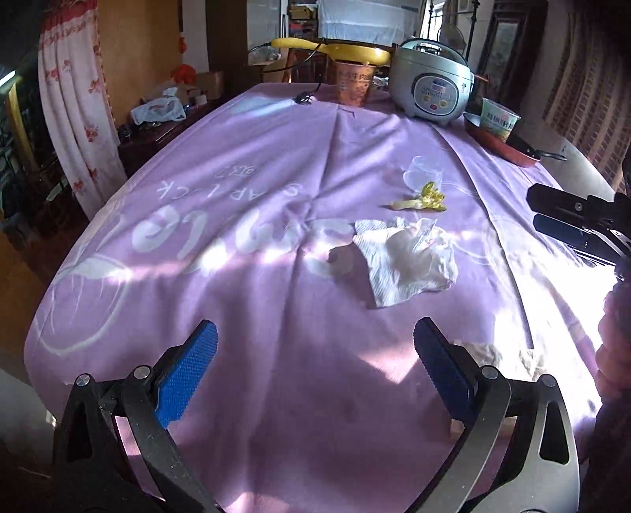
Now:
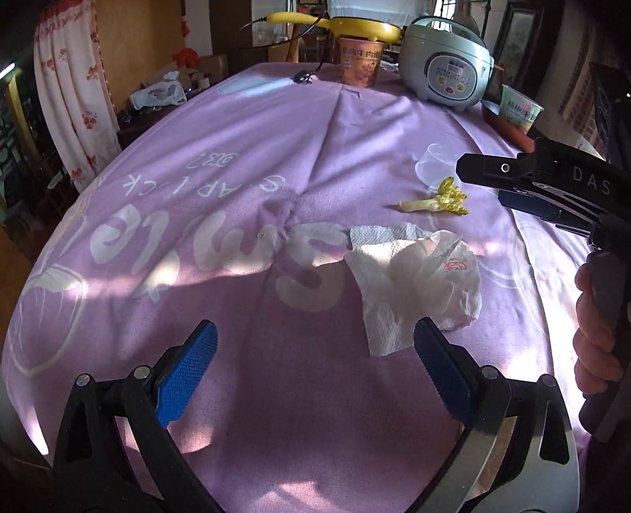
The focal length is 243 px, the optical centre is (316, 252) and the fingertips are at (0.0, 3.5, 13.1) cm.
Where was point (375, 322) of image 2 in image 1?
[378, 282]
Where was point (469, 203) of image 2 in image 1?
[448, 201]
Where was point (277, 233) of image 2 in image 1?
[300, 226]
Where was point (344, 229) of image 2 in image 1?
[350, 222]
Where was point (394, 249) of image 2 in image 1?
[388, 234]
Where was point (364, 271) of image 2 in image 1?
[368, 248]
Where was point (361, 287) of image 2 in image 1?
[366, 258]
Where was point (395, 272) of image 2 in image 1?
[390, 249]
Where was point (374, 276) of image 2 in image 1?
[375, 251]
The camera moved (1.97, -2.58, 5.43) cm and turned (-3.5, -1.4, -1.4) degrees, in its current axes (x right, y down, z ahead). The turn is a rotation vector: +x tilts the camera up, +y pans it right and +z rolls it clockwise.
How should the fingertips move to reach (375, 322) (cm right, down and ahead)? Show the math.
Same point in image 1: (378, 282)
Lens distortion: small
Without the rotation = (378, 282) rotated by (3.5, 1.4, 1.4) degrees = (383, 269)
Shift in y = 269 - 322 = -53 px
Pixels from centre = 269 - 252 = 17 px
Depth = (focal length * move down - pixels from centre * move ahead) / shift = (243 * (-2.58) - 17 * 5.43) / (-53) = (-626.94 - 92.31) / (-53) = -719.25 / (-53) = 13.6 cm
Right of the camera: about 3.5 cm
Down from the camera: about 4.1 cm
Offset = (right, down, depth) - fingertips = (3.5, 4.1, 13.6) - (0.0, 3.5, 13.1) = (3.5, 0.6, 0.5) cm
Would the fingertips close on that exact spot? maybe
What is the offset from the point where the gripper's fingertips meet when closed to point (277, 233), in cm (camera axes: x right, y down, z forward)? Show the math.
Same point in image 1: (300, 226)
Lens distortion: small
Without the rotation = (300, 226) rotated by (3.5, 1.4, 1.4) degrees = (307, 211)
Shift in x = 307 - 277 = 30 px
Pixels from centre = 307 - 316 = -9 px
Depth = (focal length * move right - pixels from centre * move ahead) / shift = (243 * 1.97 - (-9) * 5.43) / 30 = (478.71 - (-48.87)) / 30 = 527.58 / 30 = 17.6 cm
Right of the camera = (x - centre x) * depth / focal length = (277 - 316) * 17.6 / 243 = -2.8 cm
Down from the camera = (y - centre y) * depth / focal length = (233 - 252) * 17.6 / 243 = -1.4 cm
Offset = (right, down, depth) - fingertips = (-2.8, -1.4, 17.6) - (0.0, 3.5, 13.1) = (-2.8, -4.9, 4.5) cm
Would the fingertips close on that exact spot? no
